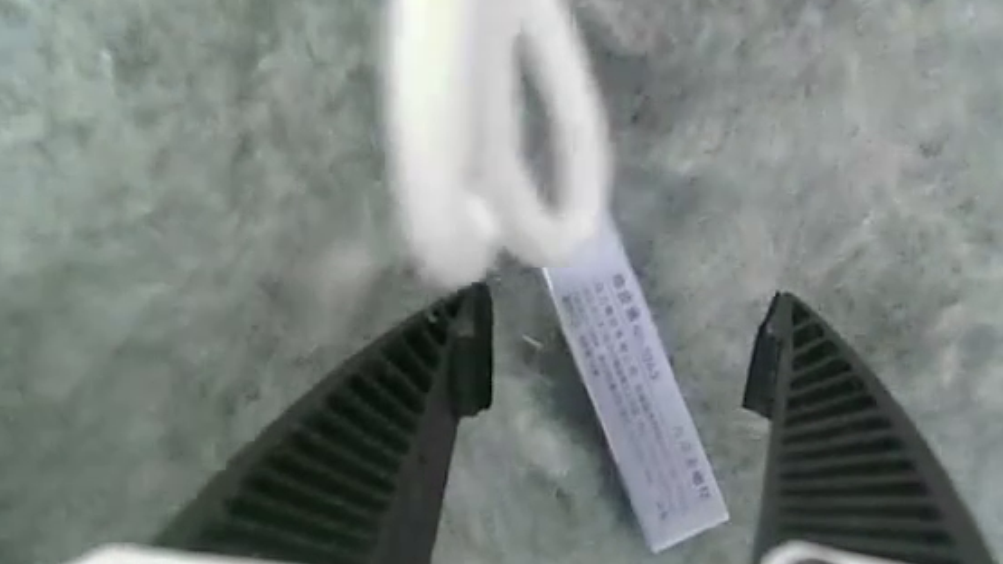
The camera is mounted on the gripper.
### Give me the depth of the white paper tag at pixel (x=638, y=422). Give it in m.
0.149 m.

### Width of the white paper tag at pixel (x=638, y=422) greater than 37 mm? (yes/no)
No

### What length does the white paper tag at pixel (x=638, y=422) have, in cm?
Roughly 5.8 cm.

